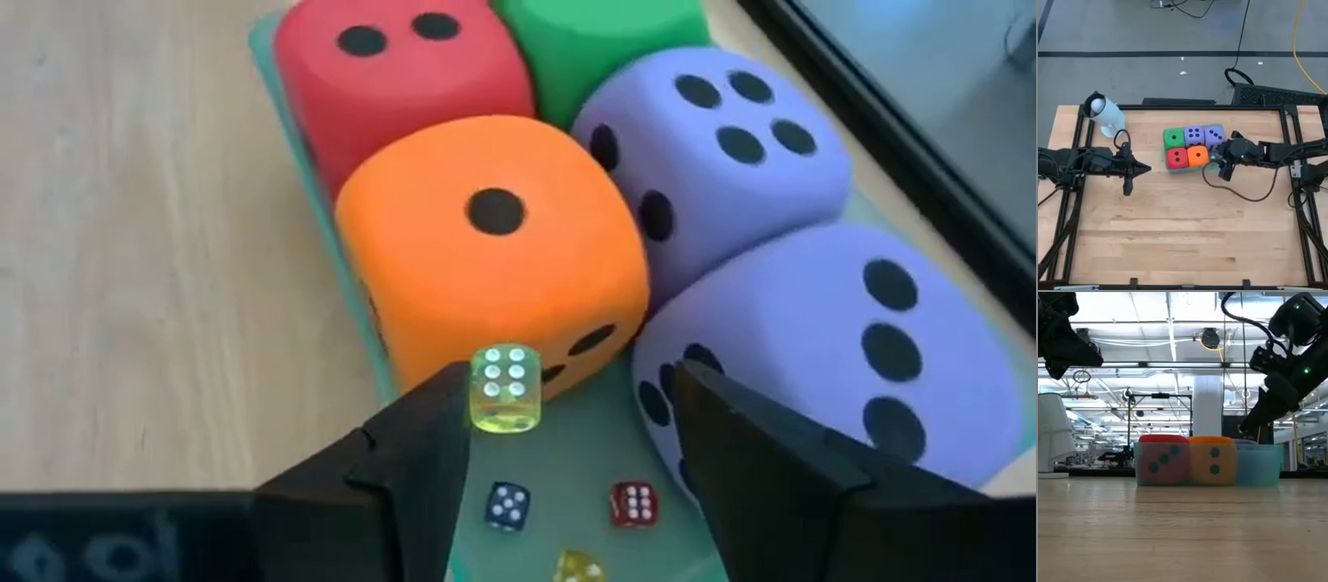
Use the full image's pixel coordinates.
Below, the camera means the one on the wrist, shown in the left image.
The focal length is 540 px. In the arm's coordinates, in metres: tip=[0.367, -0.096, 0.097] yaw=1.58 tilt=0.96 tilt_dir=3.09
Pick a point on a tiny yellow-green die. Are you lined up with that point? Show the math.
Tiny yellow-green die: pixel (505, 390)
Where the gripper would land, going straight down: (528, 497)
Error right in the image ≈ -0.014 m
Error up in the image ≈ 0.000 m
Image right, in the arm's axes = (cos(yaw), sin(yaw)) = (cos(1.58), sin(1.58)) = (-0.009, 1.000)
Image up, in the arm's axes = (-sin(yaw), cos(yaw)) = (-1.000, -0.009)
Move = error right × image right + error up × image up = -0.014 × (-0.009, 1.000) + 0.000 × (-1.000, -0.009) = (0.000, -0.014) m
New position = tip + move = (0.367, -0.096) + (0.000, -0.014) = (0.367, -0.110) m
Distance to move = √(0.000² + (-0.014)²) = 0.014 m
Lined up (within 0.02 m)? 0.014 < 0.02, so yes
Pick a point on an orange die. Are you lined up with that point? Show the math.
Orange die: pixel (484, 242)
Where the gripper would land, going straight down: (528, 497)
Error right in the image ≈ -0.020 m
Error up in the image ≈ 0.049 m
Image right, in the arm's axes = (cos(yaw), sin(yaw)) = (cos(1.58), sin(1.58)) = (-0.009, 1.000)
Image up, in the arm's axes = (-sin(yaw), cos(yaw)) = (-1.000, -0.009)
Move = error right × image right + error up × image up = -0.020 × (-0.009, 1.000) + 0.049 × (-1.000, -0.009) = (-0.049, -0.020) m
New position = tip + move = (0.367, -0.096) + (-0.049, -0.020) = (0.318, -0.116) m
Distance to move = √((-0.049)² + (-0.020)²) = 0.053 m
Lined up (within 0.02 m)? 0.053 ≥ 0.02, so no
